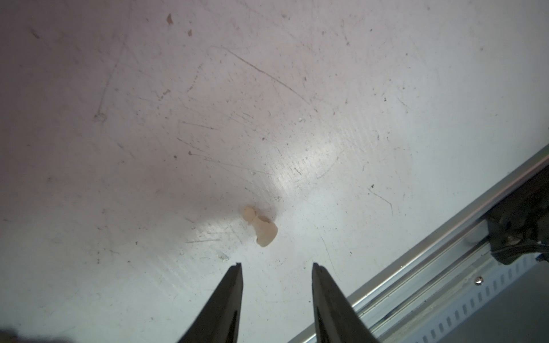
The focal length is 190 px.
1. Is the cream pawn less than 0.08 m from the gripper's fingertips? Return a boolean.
true
